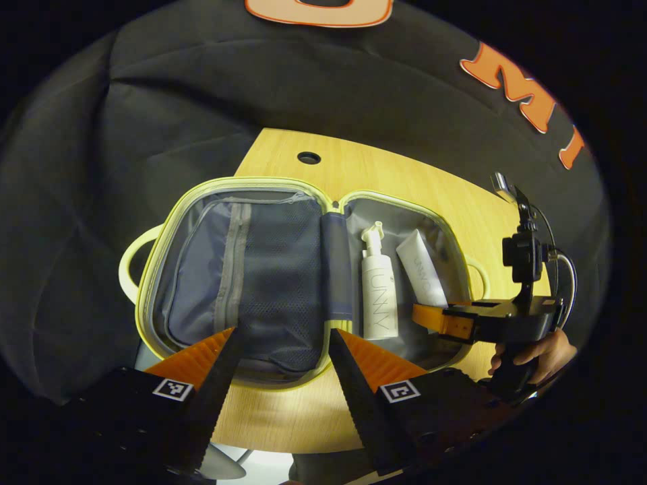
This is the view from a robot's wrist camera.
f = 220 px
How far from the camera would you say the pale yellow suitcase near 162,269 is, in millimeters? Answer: The distance from the camera to the pale yellow suitcase near 162,269 is 213 mm.
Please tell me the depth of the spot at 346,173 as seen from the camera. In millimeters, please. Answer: Seen from the camera, the spot at 346,173 lies at a depth of 477 mm.
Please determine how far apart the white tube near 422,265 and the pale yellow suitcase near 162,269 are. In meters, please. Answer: distance from the white tube near 422,265 to the pale yellow suitcase near 162,269 is roughly 0.371 m
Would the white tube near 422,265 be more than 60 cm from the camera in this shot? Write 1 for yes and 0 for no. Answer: 0
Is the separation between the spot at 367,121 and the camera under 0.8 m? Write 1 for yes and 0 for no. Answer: 1
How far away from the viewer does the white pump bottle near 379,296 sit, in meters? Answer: The distance from the camera to the white pump bottle near 379,296 is 0.280 m.
